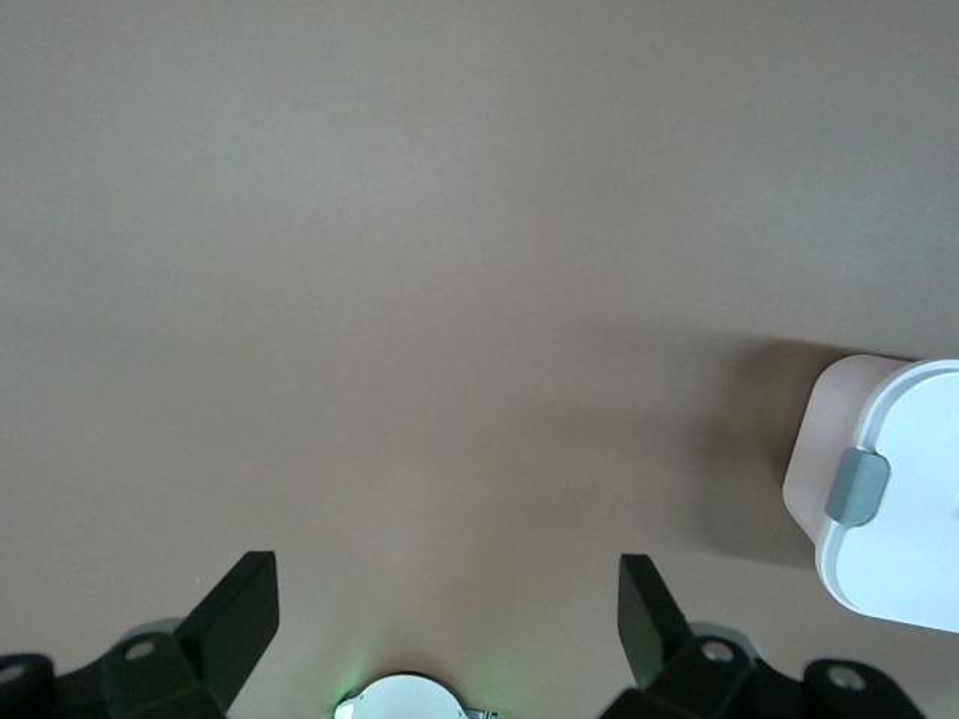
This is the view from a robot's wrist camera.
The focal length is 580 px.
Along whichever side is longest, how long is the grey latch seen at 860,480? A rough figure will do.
About 7 centimetres

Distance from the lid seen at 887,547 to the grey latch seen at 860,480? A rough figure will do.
About 7 centimetres

